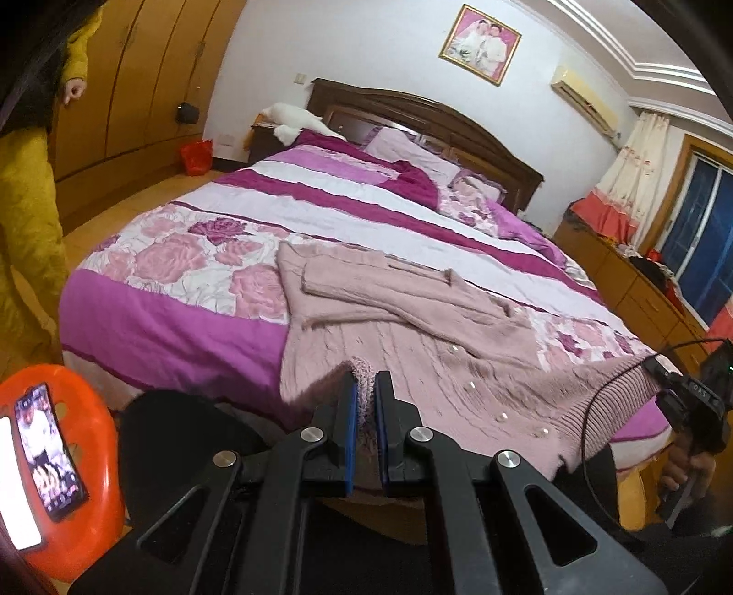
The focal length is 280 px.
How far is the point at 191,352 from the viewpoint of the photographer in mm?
263

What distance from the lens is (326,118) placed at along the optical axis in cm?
177.0

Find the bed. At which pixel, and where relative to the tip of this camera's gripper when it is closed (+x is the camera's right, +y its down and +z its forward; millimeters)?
(183, 321), offset (-208, -19, 145)

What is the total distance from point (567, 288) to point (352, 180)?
3.056 feet

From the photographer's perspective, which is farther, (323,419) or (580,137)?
(580,137)

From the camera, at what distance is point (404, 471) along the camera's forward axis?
0.069m

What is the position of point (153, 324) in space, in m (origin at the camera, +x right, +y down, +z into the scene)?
(-0.245, 0.020, 0.258)

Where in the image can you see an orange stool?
(98, 473)

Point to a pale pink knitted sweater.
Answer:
(412,330)

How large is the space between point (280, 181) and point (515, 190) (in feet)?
6.852

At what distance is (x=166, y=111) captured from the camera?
1.231 metres

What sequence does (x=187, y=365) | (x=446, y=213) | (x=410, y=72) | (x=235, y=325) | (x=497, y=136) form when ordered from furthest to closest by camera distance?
(x=497, y=136) → (x=410, y=72) → (x=446, y=213) → (x=235, y=325) → (x=187, y=365)

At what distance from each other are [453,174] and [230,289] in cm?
193.1

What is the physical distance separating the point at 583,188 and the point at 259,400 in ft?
10.233

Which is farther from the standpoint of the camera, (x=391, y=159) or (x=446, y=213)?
(x=391, y=159)

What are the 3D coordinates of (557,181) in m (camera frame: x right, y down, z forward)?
(1.805, -1.183, 2.012)

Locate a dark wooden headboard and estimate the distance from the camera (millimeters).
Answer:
(435, 119), 1803 millimeters

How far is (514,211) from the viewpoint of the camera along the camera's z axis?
2.101 meters

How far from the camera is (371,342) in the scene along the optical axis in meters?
0.318

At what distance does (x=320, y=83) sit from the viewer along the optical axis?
164.9 cm

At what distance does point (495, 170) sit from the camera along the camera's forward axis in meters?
1.977
